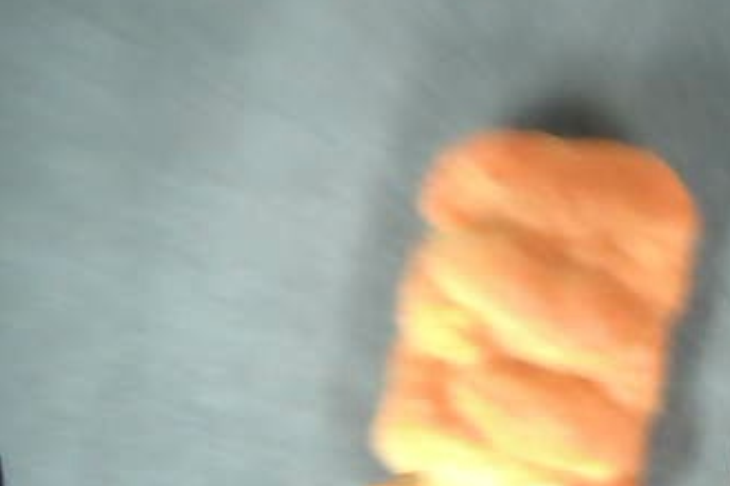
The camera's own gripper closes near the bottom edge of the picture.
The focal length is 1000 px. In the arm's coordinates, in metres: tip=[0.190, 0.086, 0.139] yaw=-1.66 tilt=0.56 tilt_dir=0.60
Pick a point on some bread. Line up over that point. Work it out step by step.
Bread: at (533, 382)
Spot straight below the gripper: (529, 402)
Error right in the picture: about 0.001 m
Error up in the picture: about 0.003 m
Picture right, in the arm's axes = (cos(yaw), sin(yaw)) = (cos(-1.66), sin(-1.66)) = (-0.089, -0.996)
Picture up, in the arm's axes = (-sin(yaw), cos(yaw)) = (0.996, -0.089)
Move = error right * picture right + error up * picture up = 0.001 * (-0.089, -0.996) + 0.003 * (0.996, -0.089) = (0.003, -0.001) m
Target = tip + move = (0.190, 0.086) + (0.003, -0.001) = (0.193, 0.085) m
Distance to move = sqrt(0.003^2 + (-0.001)^2) = 0.003 m
Already lined up (within 0.02 m)? 0.003 < 0.02, so yes
